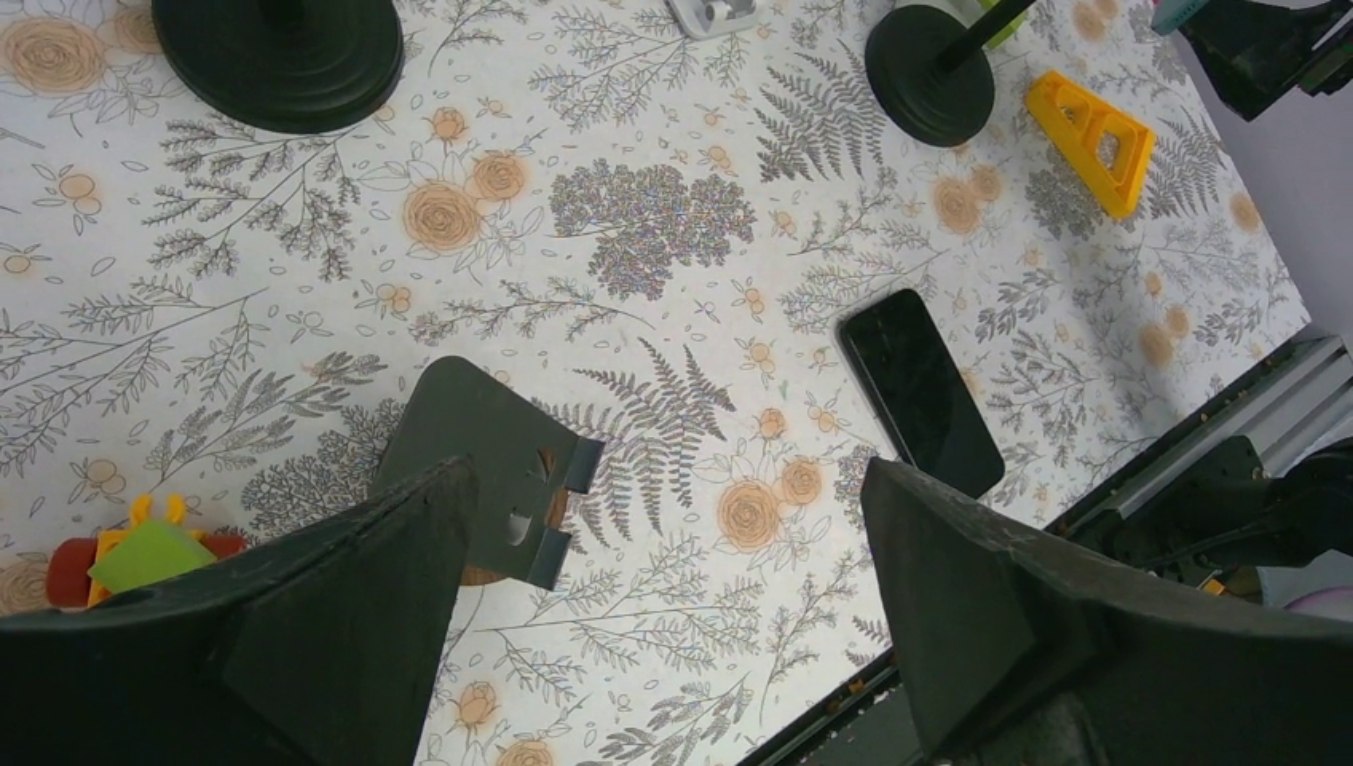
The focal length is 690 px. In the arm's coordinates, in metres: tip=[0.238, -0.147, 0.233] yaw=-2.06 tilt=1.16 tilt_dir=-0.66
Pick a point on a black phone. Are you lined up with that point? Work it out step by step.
Black phone: at (899, 358)
Going straight down, the gripper lands at: (538, 521)
Gap right in the picture ≈ 0.239 m
Gap up in the picture ≈ 0.115 m
Picture right, in the arm's axes = (cos(yaw), sin(yaw)) = (cos(-2.06), sin(-2.06)) = (-0.470, -0.883)
Picture up, in the arm's axes = (-sin(yaw), cos(yaw)) = (0.883, -0.470)
Move = gap right * picture right + gap up * picture up = 0.239 * (-0.470, -0.883) + 0.115 * (0.883, -0.470) = (-0.011, -0.265) m
New position = tip + move = (0.238, -0.147) + (-0.011, -0.265) = (0.227, -0.412) m
Distance to move = sqrt((-0.011)^2 + (-0.265)^2) = 0.265 m
Lined up (within 0.02 m)? 0.265 >= 0.02, so no
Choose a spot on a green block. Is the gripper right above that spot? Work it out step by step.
Green block: at (157, 551)
Going straight down, the gripper lands at: (538, 521)
Gap right in the picture ≈ -0.138 m
Gap up in the picture ≈ -0.016 m
Picture right, in the arm's axes = (cos(yaw), sin(yaw)) = (cos(-2.06), sin(-2.06)) = (-0.470, -0.883)
Picture up, in the arm's axes = (-sin(yaw), cos(yaw)) = (0.883, -0.470)
Move = gap right * picture right + gap up * picture up = -0.138 * (-0.470, -0.883) + (-0.016) * (0.883, -0.470) = (0.051, 0.129) m
New position = tip + move = (0.238, -0.147) + (0.051, 0.129) = (0.289, -0.018) m
Distance to move = sqrt(0.051^2 + 0.129^2) = 0.139 m
Lined up (within 0.02 m)? 0.139 >= 0.02, so no
